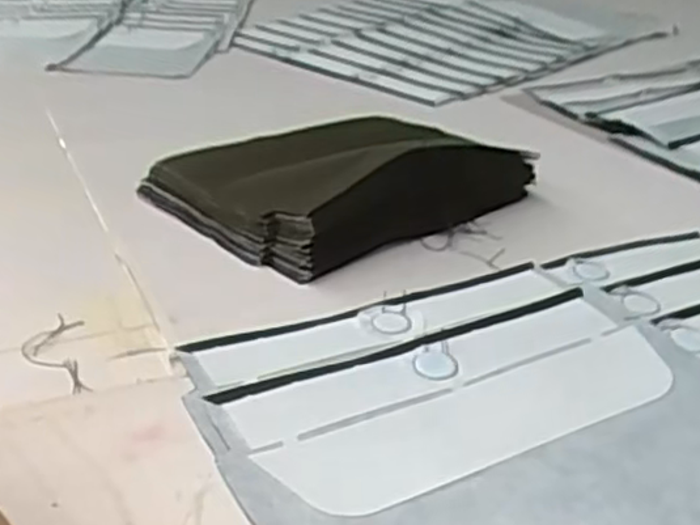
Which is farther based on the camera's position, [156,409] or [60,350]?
[60,350]

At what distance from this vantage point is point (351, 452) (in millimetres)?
376

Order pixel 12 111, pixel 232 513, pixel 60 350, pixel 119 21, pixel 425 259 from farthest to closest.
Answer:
pixel 119 21
pixel 12 111
pixel 425 259
pixel 60 350
pixel 232 513

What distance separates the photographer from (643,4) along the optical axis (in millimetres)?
1156

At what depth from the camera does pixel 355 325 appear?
1.544 feet

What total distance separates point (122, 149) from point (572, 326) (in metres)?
0.461

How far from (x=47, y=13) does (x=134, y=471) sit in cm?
89.4

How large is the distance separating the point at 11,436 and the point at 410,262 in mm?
315

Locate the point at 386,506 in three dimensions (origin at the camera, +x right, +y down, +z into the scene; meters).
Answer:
(0.015, 0.101, 0.348)

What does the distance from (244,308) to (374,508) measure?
24.9 cm

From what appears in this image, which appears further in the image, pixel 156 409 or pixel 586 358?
pixel 586 358

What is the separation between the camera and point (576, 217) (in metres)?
0.711

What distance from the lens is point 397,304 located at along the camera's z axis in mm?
484

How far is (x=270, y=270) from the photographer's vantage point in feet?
1.888

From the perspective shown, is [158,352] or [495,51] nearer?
[158,352]

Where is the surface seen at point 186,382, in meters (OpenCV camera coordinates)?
(-0.081, 0.059, 0.414)

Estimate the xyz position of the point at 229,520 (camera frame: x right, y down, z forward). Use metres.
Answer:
(-0.049, 0.105, 0.338)

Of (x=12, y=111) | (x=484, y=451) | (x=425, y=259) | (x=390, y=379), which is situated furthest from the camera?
(x=12, y=111)

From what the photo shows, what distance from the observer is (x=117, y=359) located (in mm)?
476

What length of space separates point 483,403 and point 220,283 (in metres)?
0.246

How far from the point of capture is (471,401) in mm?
412

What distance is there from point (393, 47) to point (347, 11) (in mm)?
150

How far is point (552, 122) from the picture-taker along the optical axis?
870 mm
